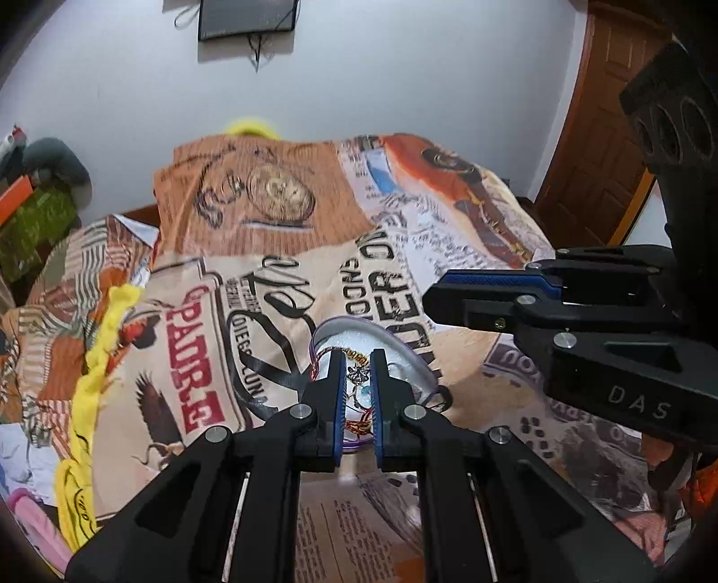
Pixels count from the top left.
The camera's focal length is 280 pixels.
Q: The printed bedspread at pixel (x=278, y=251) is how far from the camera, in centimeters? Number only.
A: 39.8
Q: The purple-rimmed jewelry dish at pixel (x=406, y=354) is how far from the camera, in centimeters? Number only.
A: 20.8
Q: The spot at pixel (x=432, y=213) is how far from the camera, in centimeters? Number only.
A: 40.4
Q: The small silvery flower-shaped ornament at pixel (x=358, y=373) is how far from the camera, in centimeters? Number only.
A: 19.8
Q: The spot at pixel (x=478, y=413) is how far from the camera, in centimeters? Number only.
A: 18.0
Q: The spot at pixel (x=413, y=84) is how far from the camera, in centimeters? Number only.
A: 109.8
